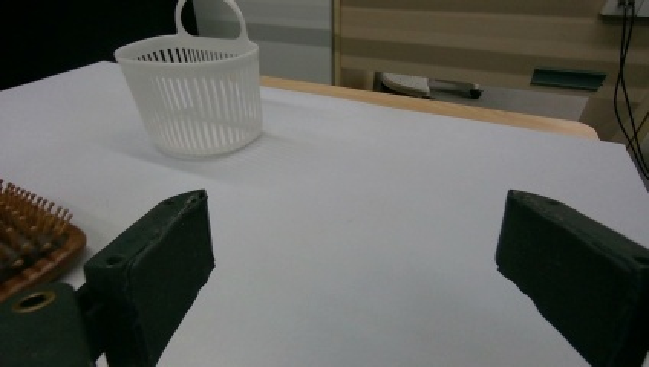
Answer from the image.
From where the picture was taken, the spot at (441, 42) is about 1.292 m away.
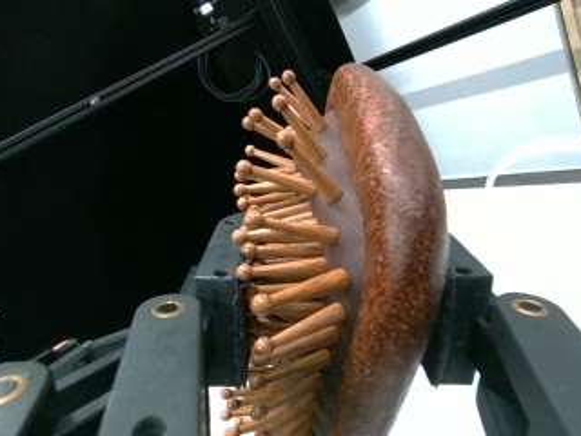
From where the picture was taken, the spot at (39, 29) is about 1.077 m away.
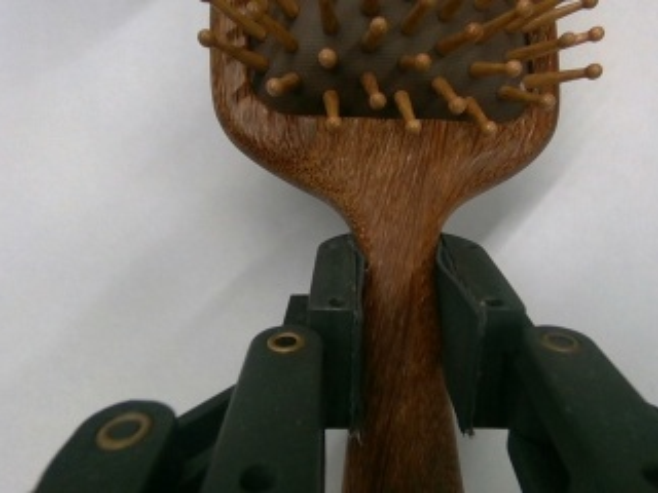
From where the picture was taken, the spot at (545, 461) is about 0.061 m away.
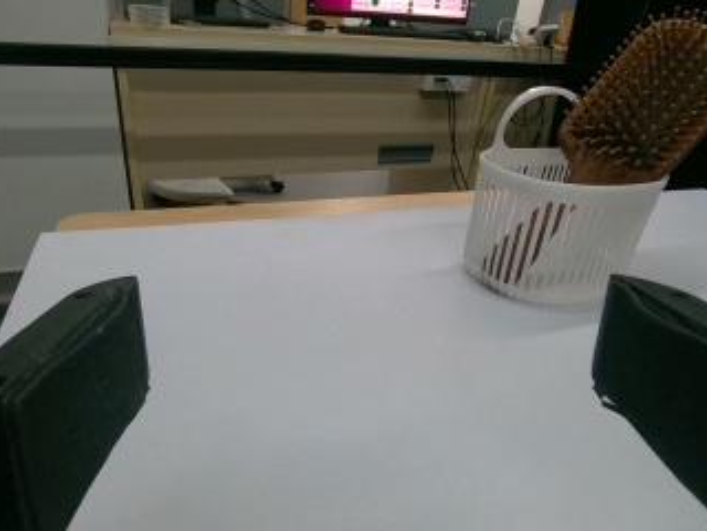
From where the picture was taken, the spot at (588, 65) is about 1.302 m away.
